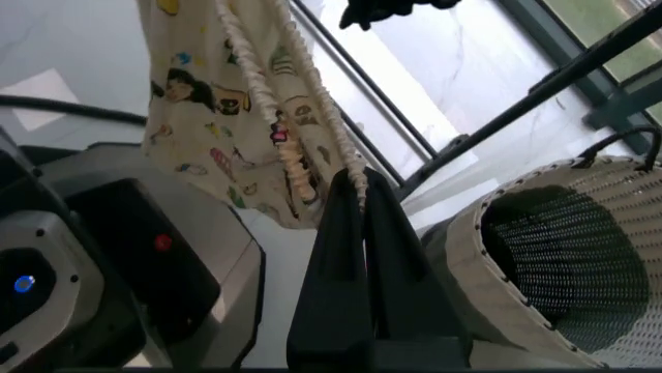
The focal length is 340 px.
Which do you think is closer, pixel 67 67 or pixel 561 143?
pixel 67 67

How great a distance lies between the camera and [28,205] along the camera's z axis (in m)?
0.370

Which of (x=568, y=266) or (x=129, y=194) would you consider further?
(x=568, y=266)

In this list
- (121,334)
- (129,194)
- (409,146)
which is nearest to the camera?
(121,334)

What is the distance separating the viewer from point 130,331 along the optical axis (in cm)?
35.3

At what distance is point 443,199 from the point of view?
97.9cm

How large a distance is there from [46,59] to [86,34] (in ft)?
0.377

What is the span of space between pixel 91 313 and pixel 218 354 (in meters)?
0.260

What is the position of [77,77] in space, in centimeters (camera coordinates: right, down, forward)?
(-63.6, -27.5, 83.9)

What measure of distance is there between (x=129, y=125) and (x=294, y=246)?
519 millimetres

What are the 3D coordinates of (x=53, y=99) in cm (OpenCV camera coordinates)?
(-67.5, -21.1, 81.3)

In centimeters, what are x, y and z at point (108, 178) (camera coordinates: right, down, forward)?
(-38.2, -1.3, 57.6)

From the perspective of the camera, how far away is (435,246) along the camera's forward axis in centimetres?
68.8

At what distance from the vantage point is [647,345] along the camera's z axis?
0.571m

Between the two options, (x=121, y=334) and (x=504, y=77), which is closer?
(x=121, y=334)

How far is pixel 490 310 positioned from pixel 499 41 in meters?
0.999

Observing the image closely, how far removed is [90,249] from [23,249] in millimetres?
57

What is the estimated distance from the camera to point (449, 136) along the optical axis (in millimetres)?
1034

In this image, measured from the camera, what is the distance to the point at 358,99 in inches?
39.43

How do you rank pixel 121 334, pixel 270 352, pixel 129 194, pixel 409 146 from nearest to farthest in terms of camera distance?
1. pixel 121 334
2. pixel 129 194
3. pixel 270 352
4. pixel 409 146

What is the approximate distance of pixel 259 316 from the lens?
1.923ft

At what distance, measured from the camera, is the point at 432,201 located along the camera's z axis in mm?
970

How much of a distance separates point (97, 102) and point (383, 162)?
2.470 ft
